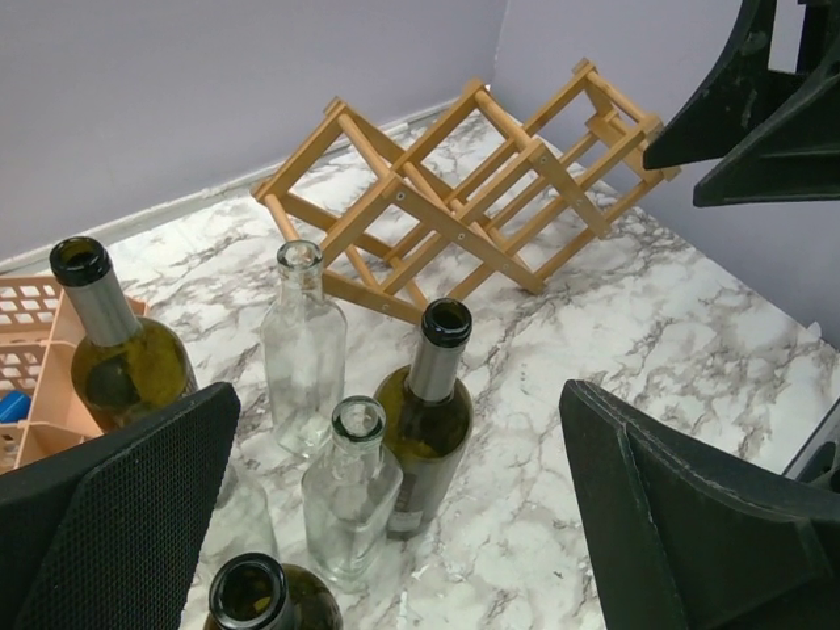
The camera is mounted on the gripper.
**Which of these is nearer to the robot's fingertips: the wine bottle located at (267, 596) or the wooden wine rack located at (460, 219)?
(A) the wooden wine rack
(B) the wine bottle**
(B) the wine bottle

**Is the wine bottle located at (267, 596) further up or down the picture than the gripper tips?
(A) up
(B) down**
(B) down

